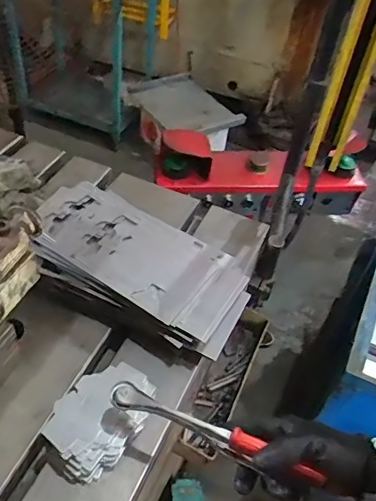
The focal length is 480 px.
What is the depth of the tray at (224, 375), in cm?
90.5
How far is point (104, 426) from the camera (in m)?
0.518
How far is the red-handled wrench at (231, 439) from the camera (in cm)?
46.2
